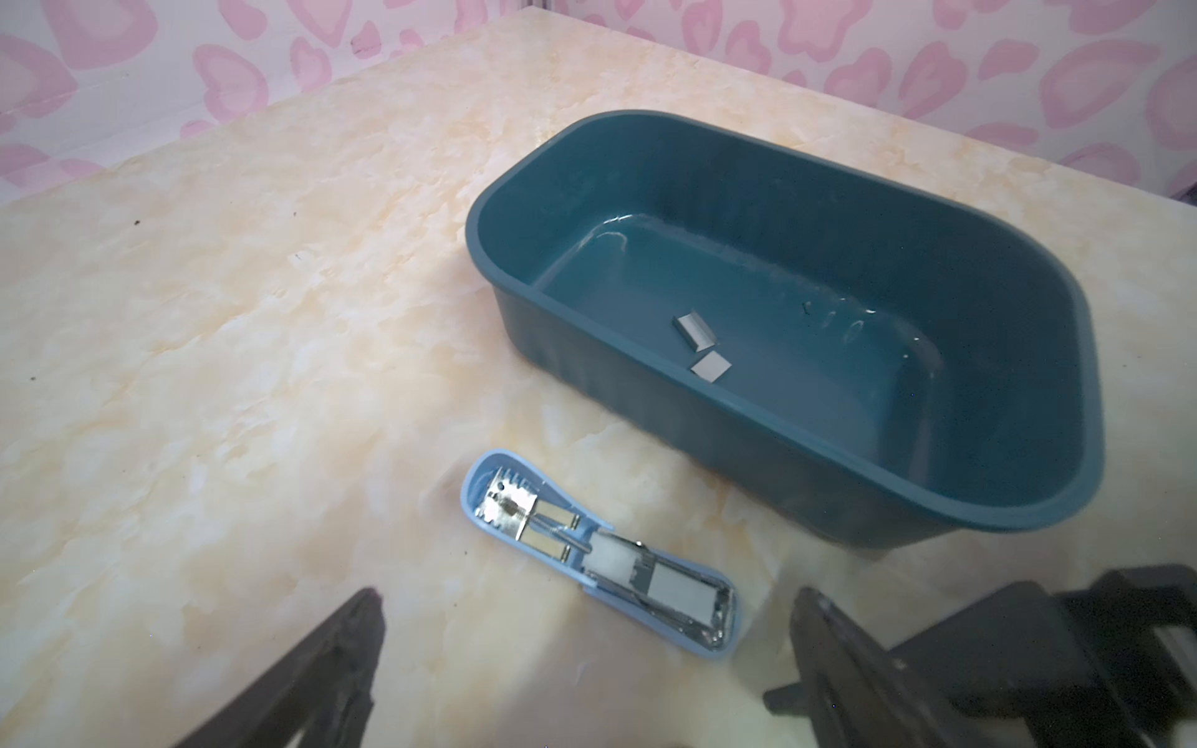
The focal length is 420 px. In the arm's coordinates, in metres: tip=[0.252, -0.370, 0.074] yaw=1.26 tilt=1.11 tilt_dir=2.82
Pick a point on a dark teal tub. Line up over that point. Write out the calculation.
Dark teal tub: pixel (899, 411)
Going straight down, the gripper lands at: (576, 650)
Gap right in the picture ≈ 0.164 m
Gap up in the picture ≈ 0.094 m
Picture right, in the arm's axes = (cos(yaw), sin(yaw)) = (cos(1.26), sin(1.26)) = (0.306, 0.952)
Picture up, in the arm's axes = (-sin(yaw), cos(yaw)) = (-0.952, 0.306)
Move = gap right × picture right + gap up × picture up = 0.164 × (0.306, 0.952) + 0.094 × (-0.952, 0.306) = (-0.039, 0.185) m
Goal = tip + move = (0.252, -0.370) + (-0.039, 0.185) = (0.213, -0.185) m
Length of the move = √((-0.039)² + 0.185²) = 0.189 m
Already lined up (within 0.02 m)? 0.189 ≥ 0.02, so no
